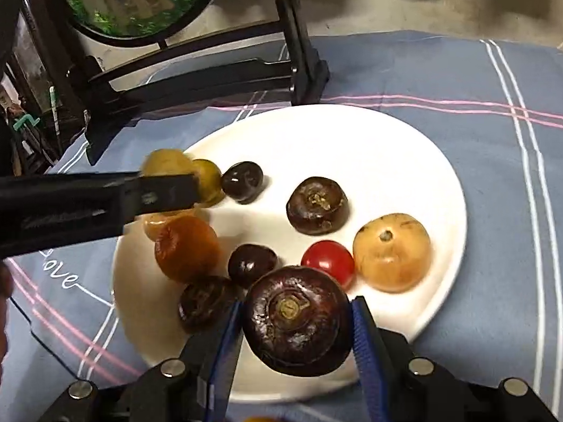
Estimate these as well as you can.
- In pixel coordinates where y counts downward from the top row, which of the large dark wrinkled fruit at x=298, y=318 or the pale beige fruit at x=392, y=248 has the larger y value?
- The large dark wrinkled fruit.
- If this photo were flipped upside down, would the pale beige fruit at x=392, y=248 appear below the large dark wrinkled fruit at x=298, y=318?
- Yes.
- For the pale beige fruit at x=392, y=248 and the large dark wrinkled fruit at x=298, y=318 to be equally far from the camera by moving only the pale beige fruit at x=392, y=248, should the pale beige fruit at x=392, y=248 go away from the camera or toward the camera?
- Toward the camera.
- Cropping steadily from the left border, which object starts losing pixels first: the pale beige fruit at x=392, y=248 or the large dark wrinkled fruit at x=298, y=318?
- The large dark wrinkled fruit.
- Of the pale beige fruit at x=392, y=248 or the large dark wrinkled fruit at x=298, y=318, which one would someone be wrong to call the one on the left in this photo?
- The pale beige fruit.
